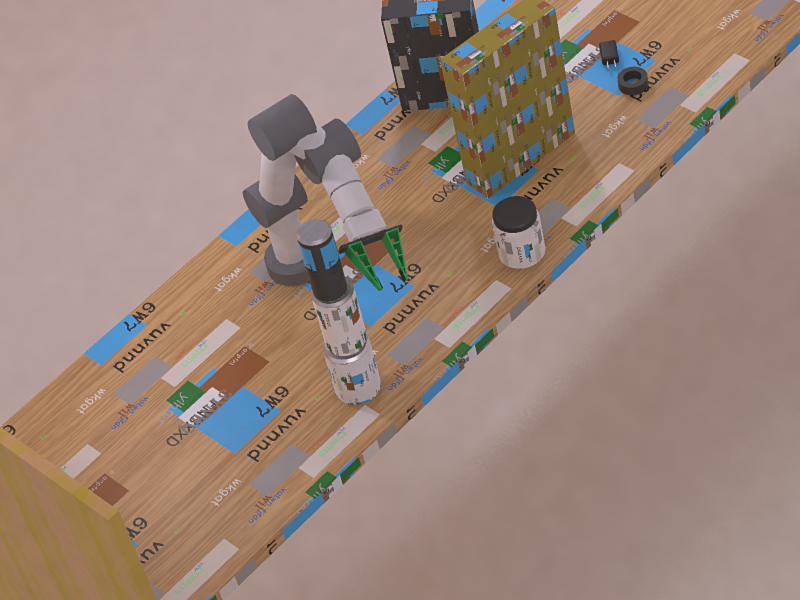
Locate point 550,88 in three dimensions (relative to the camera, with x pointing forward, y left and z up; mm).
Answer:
(3985, -250, 351)

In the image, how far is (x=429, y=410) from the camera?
4.564 meters

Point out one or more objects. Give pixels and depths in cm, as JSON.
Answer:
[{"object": "box", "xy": [424, 46], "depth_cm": 408.5}, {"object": "can", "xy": [321, 260], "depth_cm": 354.0}]

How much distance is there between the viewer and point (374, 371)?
374.7 centimetres

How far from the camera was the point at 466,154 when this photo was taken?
157.00 inches

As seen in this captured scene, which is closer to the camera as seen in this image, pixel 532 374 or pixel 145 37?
pixel 532 374

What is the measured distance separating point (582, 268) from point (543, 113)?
2.565ft

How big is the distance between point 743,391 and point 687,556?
1.259ft

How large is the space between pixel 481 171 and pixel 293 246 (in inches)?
13.30

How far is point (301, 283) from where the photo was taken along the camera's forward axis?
396.2 cm

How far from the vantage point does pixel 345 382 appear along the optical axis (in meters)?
3.731

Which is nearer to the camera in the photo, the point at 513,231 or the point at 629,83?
the point at 513,231

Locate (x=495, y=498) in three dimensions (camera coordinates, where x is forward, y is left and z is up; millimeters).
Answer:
(4398, -175, -363)

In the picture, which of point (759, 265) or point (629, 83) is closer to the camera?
point (629, 83)

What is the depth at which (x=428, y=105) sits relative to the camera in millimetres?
4188

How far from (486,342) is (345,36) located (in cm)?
163.3

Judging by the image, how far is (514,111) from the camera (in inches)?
155.61

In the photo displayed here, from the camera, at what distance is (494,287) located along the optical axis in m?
3.891
